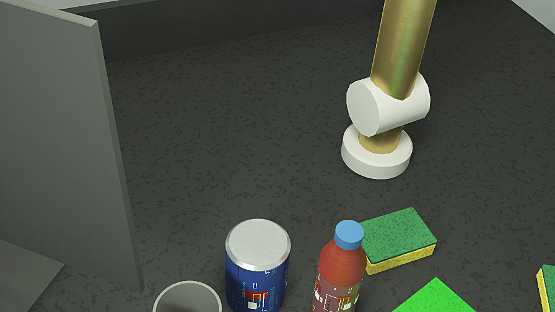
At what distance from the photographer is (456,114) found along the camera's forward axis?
1.03 m

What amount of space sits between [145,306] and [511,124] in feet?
2.20

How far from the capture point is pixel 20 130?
20.03 inches

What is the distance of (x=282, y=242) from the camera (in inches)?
26.74

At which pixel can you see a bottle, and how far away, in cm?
[340, 270], 64.1 cm

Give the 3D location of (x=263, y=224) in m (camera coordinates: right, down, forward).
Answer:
(-0.016, 0.079, 0.696)

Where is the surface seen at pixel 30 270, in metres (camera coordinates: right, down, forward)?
(-0.309, 0.143, 0.750)

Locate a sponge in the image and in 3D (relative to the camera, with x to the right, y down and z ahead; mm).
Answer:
[396,240], at (156, 111, 791)

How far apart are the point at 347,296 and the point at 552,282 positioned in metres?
0.29

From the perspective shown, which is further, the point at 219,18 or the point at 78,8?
the point at 219,18

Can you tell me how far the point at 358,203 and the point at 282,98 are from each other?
0.846ft

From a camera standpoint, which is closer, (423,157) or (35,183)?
(35,183)

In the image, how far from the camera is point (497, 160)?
955 mm

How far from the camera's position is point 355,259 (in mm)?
638

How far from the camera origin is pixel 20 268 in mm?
752

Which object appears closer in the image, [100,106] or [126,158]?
[100,106]

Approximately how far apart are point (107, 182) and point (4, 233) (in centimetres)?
21.2

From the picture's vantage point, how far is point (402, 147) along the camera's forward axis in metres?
0.91

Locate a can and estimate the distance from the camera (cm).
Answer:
(256,265), 65.5 cm

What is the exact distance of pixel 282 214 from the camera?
33.50 inches
